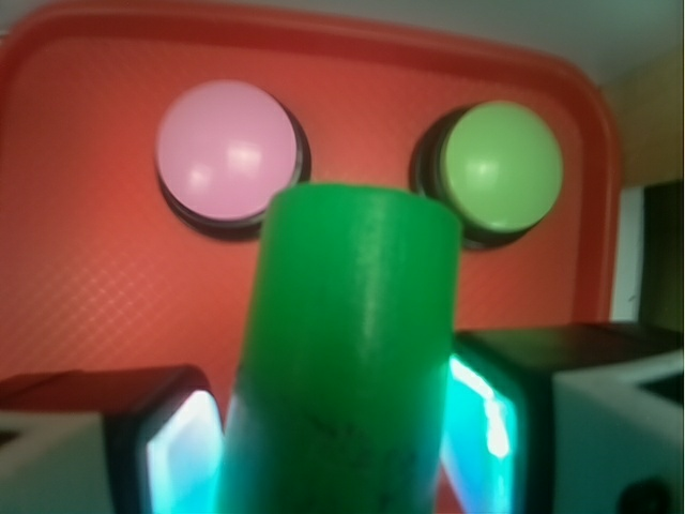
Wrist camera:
(1) Tell me which of the point at (330, 153) and the point at (218, 187) is more distant from the lens.
Solution: the point at (330, 153)
(2) Identify whichever of the point at (265, 157) and the point at (499, 320) lies farther from the camera.
Solution: the point at (499, 320)
(3) Give the 3D distance separating the point at (111, 32) and the point at (330, 153). (Unit: m)
Solution: around 0.160 metres
(4) Determine whether the point at (111, 32) is positioned at a distance of less than 0.3 metres from the camera.
Solution: yes
(5) Depth reading at the point at (213, 269)? (Unit: m)
Solution: around 0.218 metres
(6) I'd like the distance from the camera to the point at (111, 314). (Unit: m)
Solution: around 0.212 metres
(7) What is the true 3D distance from the point at (218, 187) to the point at (499, 320)? (Unit: m)
Solution: around 0.200 metres
